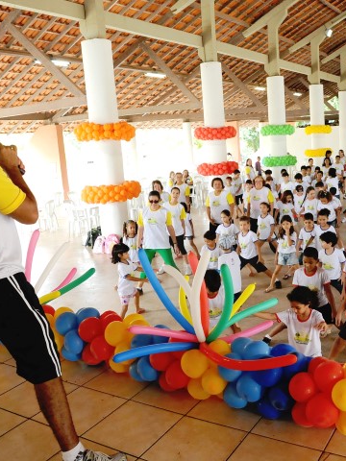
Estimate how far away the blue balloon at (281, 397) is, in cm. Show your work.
Endpoints: (268, 399), (291, 399)
Physical size ≈ 12.8 cm
Apparent size = 291 − 268 = 23 px
Focal length ≈ 480 px
Distance = focal length × physical size / apparent size = 480 × 12.8 / 23 = 267.1 cm
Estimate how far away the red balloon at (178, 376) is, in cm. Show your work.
Endpoints: (171, 363), (185, 388)
Physical size ≈ 17.0 cm
Apparent size = √((185 − 171)² + (388 − 363)²) = 29 px
Distance = focal length × physical size / apparent size = 480 × 17.0 / 29 = 281.4 cm
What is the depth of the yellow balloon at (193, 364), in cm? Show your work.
Endpoints: (183, 353), (203, 373)
Physical size ≈ 16.3 cm
Apparent size = √((203 − 183)² + (373 − 353)²) = 28 px
Distance = focal length × physical size / apparent size = 480 × 16.3 / 28 = 279.4 cm
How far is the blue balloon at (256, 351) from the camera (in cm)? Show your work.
Endpoints: (243, 350), (270, 350)
Physical size ≈ 15.1 cm
Apparent size = 270 − 243 = 27 px
Distance = focal length × physical size / apparent size = 480 × 15.1 / 27 = 268.4 cm
